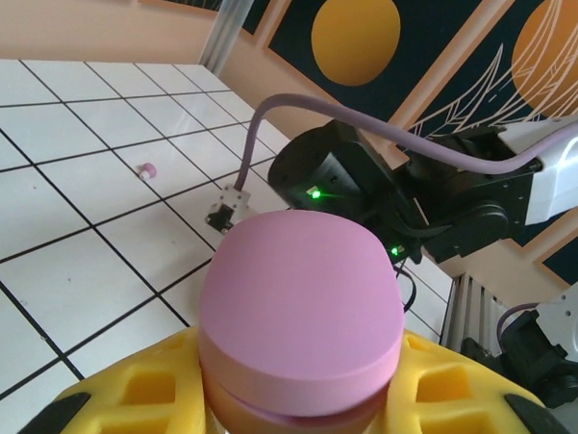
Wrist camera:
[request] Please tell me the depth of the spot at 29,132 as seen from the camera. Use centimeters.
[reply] Roughly 42.9 cm.
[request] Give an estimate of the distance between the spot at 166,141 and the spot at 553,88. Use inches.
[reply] Roughly 24.9 in.
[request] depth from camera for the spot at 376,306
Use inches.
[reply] Roughly 2.7 in.
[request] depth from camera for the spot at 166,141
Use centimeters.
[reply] Roughly 56.1 cm.
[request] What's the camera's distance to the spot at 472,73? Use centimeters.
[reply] Roughly 67.4 cm.
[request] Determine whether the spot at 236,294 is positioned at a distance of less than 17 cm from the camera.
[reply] Yes.
